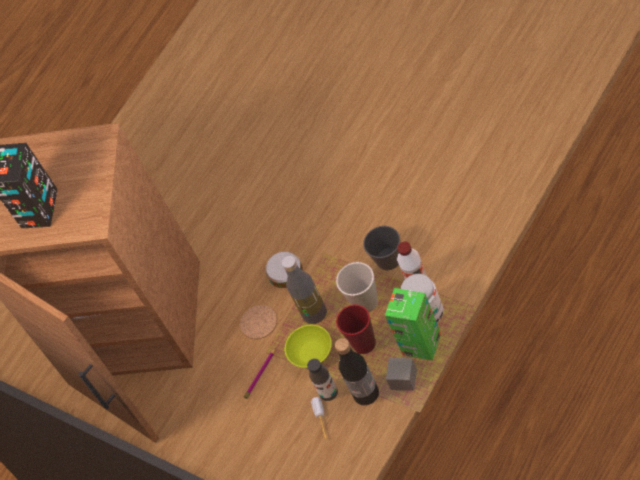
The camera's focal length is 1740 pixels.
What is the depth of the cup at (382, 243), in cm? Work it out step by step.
True size ≈ 9.9 cm
Endpoints: (382, 226), (382, 269)
Size in the image = 269 - 226 = 43 px
Depth = focal length × true size / size in the image = 1740 × 9.9 / 43 = 400.6 cm
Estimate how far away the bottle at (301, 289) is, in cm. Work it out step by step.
True size ≈ 5.4 cm
Endpoints: (291, 294), (313, 284)
Size in the image = √((313 - 291)² + (294 - 284)²) = 24 px
Depth = focal length × true size / size in the image = 1740 × 5.4 / 24 = 391.5 cm
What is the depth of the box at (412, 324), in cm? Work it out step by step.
True size ≈ 9.7 cm
Endpoints: (393, 332), (433, 316)
Size in the image = √((433 - 393)² + (332 - 316)²) = 43 px
Depth = focal length × true size / size in the image = 1740 × 9.7 / 43 = 392.5 cm
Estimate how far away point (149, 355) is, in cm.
403.5
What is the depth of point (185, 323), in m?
3.991
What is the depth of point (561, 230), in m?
4.997
